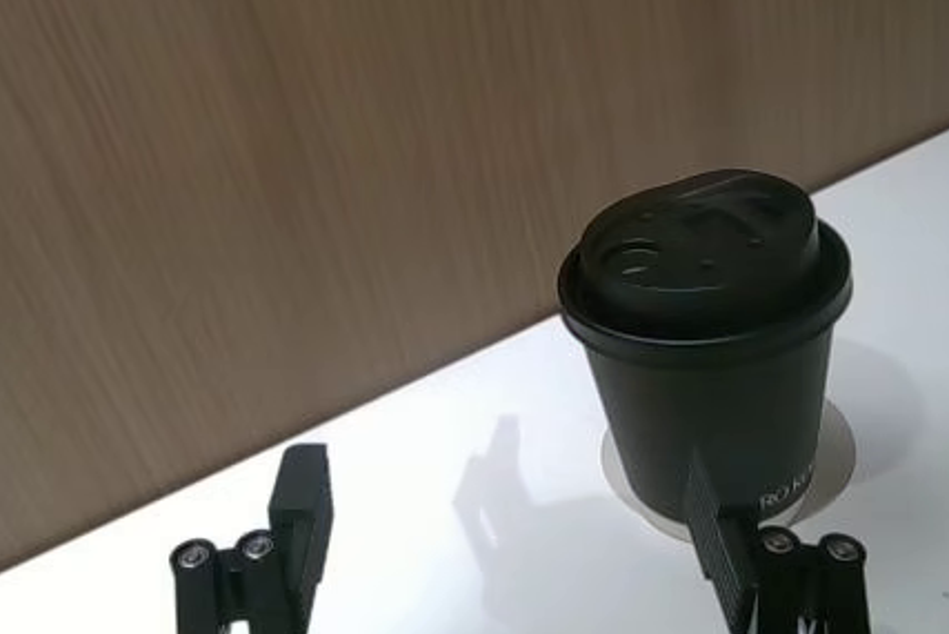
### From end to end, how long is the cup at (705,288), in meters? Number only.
0.112

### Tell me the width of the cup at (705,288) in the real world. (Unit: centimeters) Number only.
7.9

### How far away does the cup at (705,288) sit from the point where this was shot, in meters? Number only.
0.244

